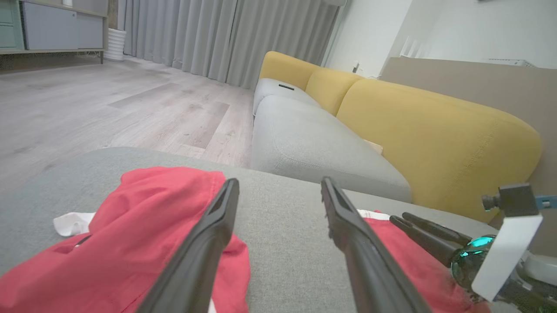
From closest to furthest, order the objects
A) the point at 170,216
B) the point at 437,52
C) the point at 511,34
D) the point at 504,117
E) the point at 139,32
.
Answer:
the point at 170,216 → the point at 504,117 → the point at 511,34 → the point at 437,52 → the point at 139,32

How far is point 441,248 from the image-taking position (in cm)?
25.9

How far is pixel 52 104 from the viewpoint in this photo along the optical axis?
1.176 metres

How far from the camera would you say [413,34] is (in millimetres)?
1659

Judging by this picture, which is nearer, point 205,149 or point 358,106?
point 205,149

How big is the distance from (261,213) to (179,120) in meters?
1.450

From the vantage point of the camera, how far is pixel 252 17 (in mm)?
3163

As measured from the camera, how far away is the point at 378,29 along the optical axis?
77.23 inches

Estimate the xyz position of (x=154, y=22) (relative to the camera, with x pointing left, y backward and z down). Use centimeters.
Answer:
(184.8, -306.5, -214.4)

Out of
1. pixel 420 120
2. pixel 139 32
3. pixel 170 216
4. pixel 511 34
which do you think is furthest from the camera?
pixel 139 32

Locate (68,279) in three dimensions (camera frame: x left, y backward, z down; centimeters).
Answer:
(14.2, -13.5, 7.7)

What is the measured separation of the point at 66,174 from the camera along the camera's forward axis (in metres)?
0.297

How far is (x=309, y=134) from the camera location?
834 millimetres

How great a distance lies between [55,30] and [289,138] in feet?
7.433

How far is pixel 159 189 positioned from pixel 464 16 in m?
2.155

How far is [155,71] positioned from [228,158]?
2329 millimetres

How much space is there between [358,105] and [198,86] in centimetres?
209.7

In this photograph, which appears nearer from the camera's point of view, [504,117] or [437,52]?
[504,117]

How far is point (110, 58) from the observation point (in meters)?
2.528

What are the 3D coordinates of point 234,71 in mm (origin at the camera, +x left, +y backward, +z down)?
(733, -3487, -1569)

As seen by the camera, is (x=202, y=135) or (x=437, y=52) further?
(x=437, y=52)

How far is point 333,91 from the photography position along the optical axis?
1801 mm

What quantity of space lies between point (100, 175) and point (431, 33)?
2.306 m
